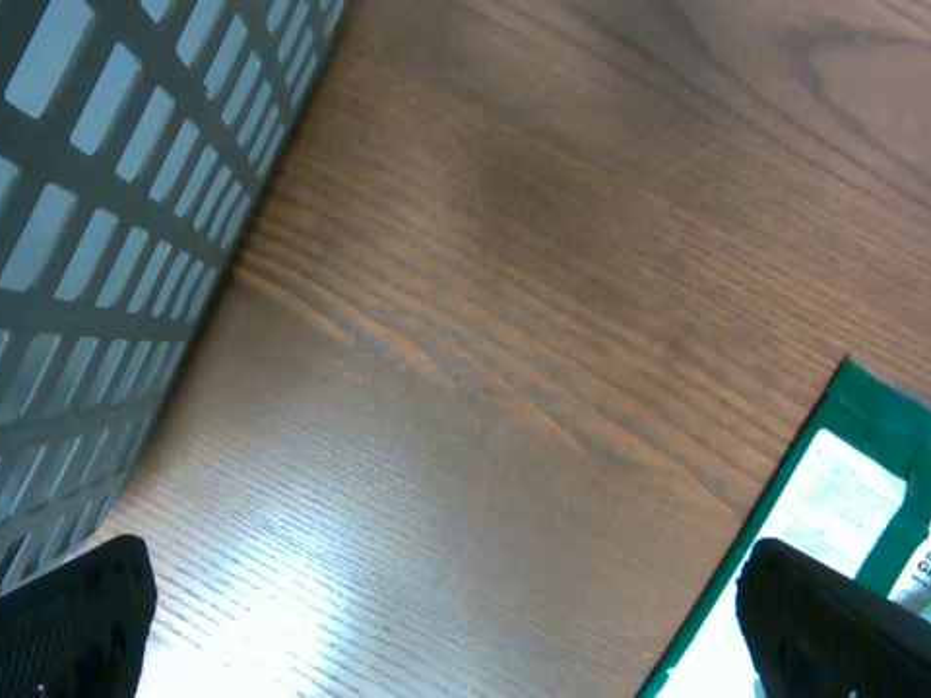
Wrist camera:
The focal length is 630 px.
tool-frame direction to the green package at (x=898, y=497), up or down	Down
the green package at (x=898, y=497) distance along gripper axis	0.186 meters
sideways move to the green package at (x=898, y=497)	Right by 0.237 meters
